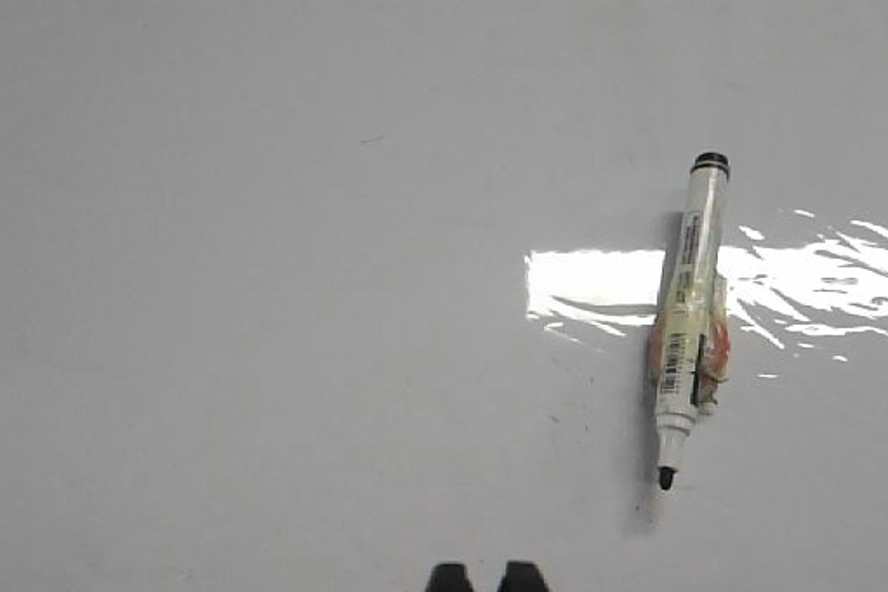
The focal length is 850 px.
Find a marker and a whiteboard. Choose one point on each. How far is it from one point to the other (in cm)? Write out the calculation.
Marker: at (685, 382), depth ≈ 30.4 cm
Whiteboard: at (292, 276), depth ≈ 34.7 cm
Offset across the image ≈ 15.5 cm
Depth offset = 34.7 − 30.4 = 4.3 cm
Straight-line distance = √(offset across the image² + depth offset²) = √(15.5² + 4.3²) = 16.1 cm
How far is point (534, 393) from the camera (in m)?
0.329
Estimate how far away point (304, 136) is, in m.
0.373
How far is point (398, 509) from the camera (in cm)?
31.1
